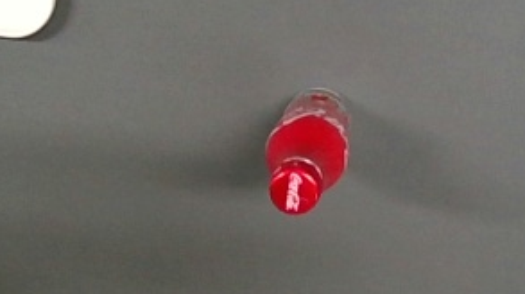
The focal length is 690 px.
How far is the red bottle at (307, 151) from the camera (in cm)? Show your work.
Actual size ≈ 5.1 cm
Endpoints: (267, 151), (348, 151)
Apparent size = 348 − 267 = 81 px
Depth = focal length × actual size / apparent size = 690 × 5.1 / 81 = 43.4 cm
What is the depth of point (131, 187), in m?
0.572
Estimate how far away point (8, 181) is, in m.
0.578
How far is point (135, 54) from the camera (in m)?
0.542
